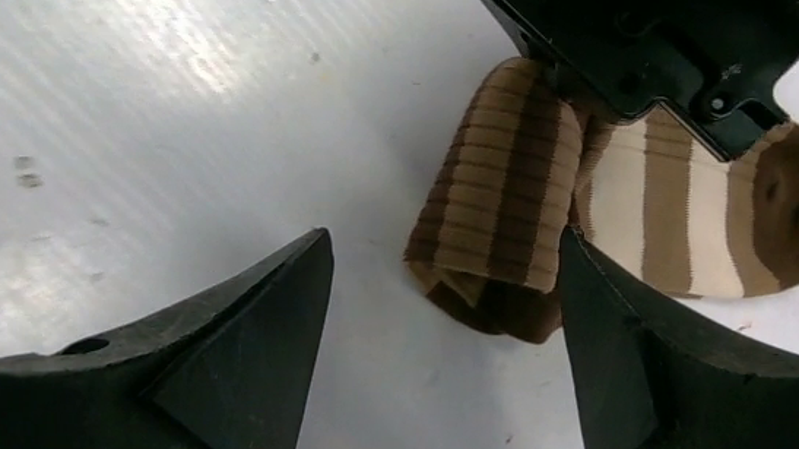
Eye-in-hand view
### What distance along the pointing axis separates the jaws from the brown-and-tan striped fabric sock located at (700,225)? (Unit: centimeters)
roughly 5.0 centimeters

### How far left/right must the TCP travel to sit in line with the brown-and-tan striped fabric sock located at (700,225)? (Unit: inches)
3.9 inches to the right

